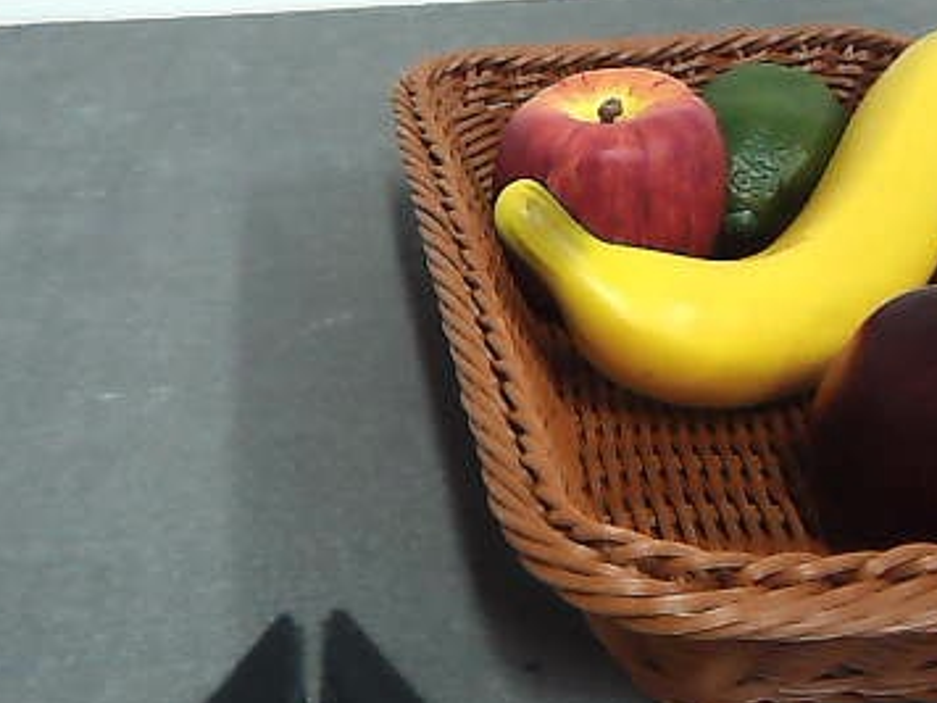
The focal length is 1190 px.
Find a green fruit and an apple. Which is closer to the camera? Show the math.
Green fruit: at (777, 111), depth ≈ 38.1 cm
Apple: at (625, 143), depth ≈ 33.5 cm
Depths: 33.5 < 38.1
Closer: apple
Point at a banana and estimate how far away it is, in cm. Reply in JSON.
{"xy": [690, 333], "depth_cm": 30.0}
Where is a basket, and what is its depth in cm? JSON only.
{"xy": [601, 530], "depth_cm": 21.7}
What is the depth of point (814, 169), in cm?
37.3
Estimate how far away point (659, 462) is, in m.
0.317
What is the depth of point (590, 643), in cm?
27.5
